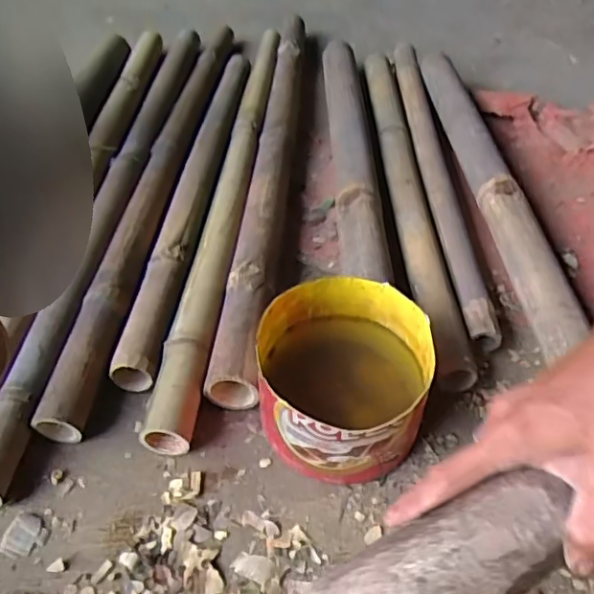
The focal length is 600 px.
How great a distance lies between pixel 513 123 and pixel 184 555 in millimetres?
713

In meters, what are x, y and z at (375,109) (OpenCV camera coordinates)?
(0.106, -0.255, 0.819)

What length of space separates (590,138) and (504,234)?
26.6cm

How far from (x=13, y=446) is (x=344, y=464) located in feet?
0.89

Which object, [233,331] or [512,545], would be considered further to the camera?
[233,331]

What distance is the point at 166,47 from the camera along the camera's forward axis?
115.0 centimetres

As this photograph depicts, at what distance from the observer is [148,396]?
56.2cm

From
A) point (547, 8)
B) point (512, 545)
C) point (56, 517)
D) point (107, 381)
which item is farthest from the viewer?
point (547, 8)

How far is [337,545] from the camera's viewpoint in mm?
473

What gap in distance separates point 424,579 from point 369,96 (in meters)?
0.70

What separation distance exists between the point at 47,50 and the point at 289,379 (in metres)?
0.58

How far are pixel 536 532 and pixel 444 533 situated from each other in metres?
0.04

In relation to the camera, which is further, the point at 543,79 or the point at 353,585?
the point at 543,79

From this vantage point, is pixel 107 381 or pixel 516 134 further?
pixel 516 134

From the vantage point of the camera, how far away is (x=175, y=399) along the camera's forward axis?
0.52 meters

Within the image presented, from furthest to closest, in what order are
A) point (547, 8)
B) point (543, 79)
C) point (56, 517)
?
point (547, 8) → point (543, 79) → point (56, 517)

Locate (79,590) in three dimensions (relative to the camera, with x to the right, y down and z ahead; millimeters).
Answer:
(-161, 218, 447)

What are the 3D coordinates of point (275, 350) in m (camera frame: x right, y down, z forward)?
(-0.020, 0.049, 0.552)

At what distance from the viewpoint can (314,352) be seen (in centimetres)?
56.5

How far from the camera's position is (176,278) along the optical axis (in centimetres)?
62.7

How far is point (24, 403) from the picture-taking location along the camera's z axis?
51.9 cm

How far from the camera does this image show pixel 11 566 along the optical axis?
0.46 metres

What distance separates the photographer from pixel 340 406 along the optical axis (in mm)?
537
